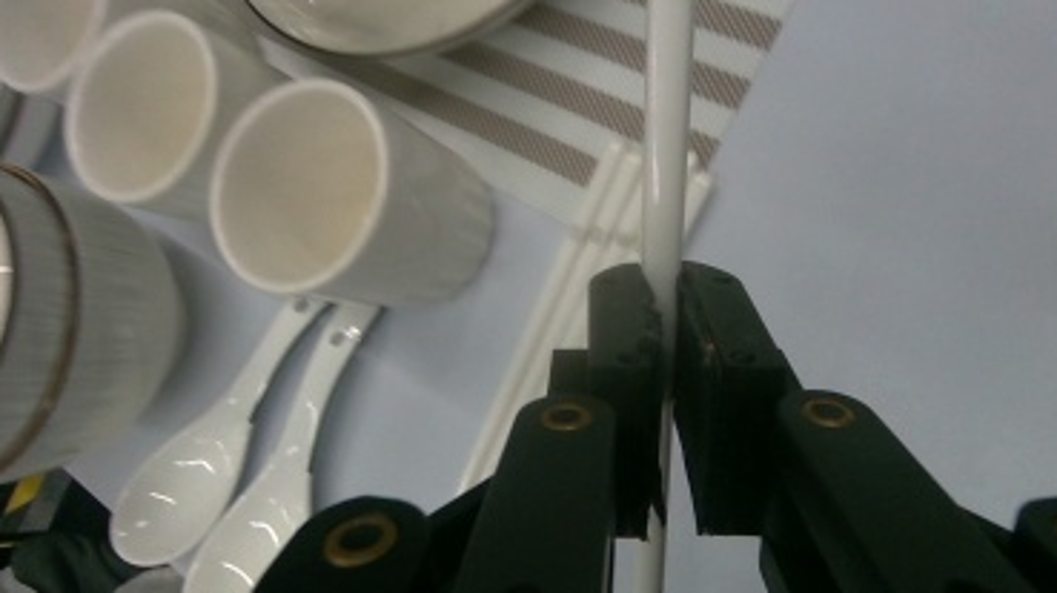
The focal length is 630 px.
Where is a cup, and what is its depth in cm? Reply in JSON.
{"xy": [170, 78], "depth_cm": 21.9}
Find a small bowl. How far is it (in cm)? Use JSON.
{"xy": [90, 307], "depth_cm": 20.4}
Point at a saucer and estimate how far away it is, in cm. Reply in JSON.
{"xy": [422, 4], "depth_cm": 24.5}
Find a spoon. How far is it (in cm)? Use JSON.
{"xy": [173, 499], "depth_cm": 24.3}
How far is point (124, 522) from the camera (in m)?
0.240
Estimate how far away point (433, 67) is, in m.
0.247
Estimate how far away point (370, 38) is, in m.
0.236
